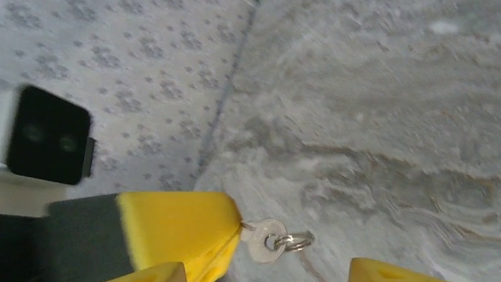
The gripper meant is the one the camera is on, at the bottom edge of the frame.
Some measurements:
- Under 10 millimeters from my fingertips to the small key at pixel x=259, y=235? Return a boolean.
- false
